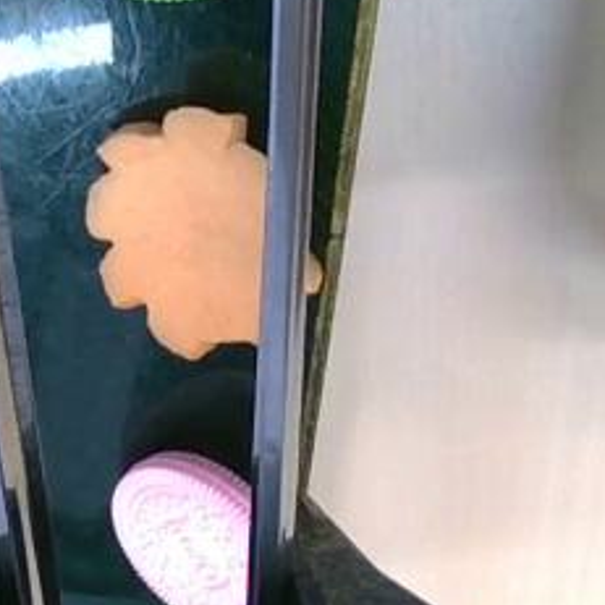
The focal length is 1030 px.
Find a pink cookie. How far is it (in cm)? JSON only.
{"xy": [179, 504], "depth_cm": 21.3}
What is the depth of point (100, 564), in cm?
25.2
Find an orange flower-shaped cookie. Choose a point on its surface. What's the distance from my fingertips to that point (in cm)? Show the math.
Where the fingertips would meet: pixel (155, 506), depth: about 14.9 cm
Orange flower-shaped cookie: pixel (179, 195), depth: about 16.9 cm
Forward = object depth - fingertip depth = 16.9 - 14.9 = 2.0 cm
Right of the fingertips: about 0.3 cm
Down from the fingertips: about -4.9 cm
Straight-line distance = sqrt(forward^2 + right^2 + down^2) = sqrt(2.0^2 + 0.3^2 + (-4.9)^2) = 5.3 cm
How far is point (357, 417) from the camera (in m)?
0.218
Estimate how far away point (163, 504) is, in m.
0.215
